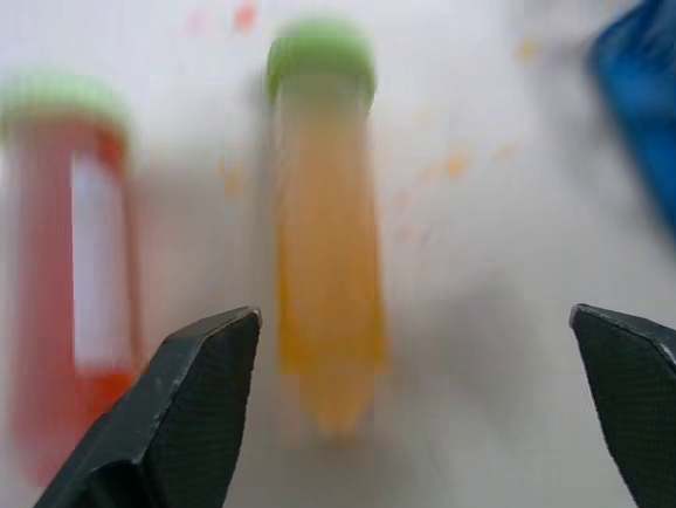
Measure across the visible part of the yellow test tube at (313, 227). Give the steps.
Actual span: about 3.1 cm
Opposite edges: (275, 229), (376, 225)
Span in pixels = sqrt((376 - 275)^2 + (229 - 225)^2) = 101 px
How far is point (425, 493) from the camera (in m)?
0.113
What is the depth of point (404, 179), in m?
0.152
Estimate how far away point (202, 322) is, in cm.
8.8
